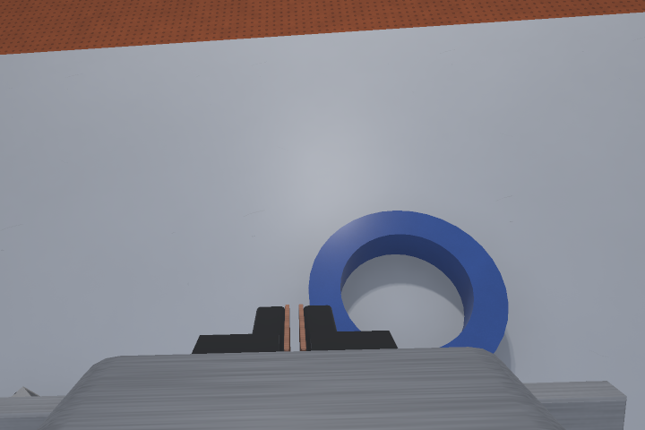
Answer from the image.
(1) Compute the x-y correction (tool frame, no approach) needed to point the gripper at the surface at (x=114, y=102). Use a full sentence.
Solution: To center the surface at (x=114, y=102) on the tool axis, the gripper moves 16.0 cm left and 8.2 cm up.
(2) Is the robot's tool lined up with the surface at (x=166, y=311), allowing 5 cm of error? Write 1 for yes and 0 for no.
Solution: 0
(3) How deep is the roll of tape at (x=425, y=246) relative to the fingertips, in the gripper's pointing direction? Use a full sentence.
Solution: In the gripper's forward direction, the gap from the tips to the roll of tape measures 17.0 cm.
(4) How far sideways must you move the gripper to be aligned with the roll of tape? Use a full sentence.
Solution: The lateral shift required before the jaws line up with the roll of tape is 8.5 cm right.
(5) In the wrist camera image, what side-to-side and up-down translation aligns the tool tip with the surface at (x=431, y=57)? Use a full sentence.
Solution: Centering the claw on the surface at (x=431, y=57) means moving it 13.1 cm right and 12.4 cm up.
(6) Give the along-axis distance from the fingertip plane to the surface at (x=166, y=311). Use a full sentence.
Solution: Along the gripper's pointing direction, the surface at (x=166, y=311) lies ahead of the fingertips by 16.6 cm.
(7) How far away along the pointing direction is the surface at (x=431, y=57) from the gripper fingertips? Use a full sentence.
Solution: Ignoring sideways offset, the surface at (x=431, y=57) is ahead of the fingertips along the approach axis by 33.7 cm.
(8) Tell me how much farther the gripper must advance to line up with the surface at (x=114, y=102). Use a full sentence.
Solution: The fingertips would draw level with the surface at (x=114, y=102) after a forward move of 32.1 cm.
